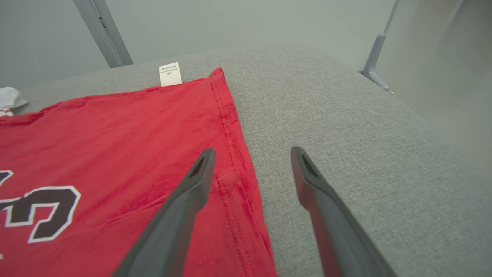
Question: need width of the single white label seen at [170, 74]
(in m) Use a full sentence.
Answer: From the image, the width of the single white label seen at [170, 74] is estimated at 0.027 m.

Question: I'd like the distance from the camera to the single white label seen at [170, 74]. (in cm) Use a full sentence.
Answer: The depth of the single white label seen at [170, 74] is 24.6 cm.

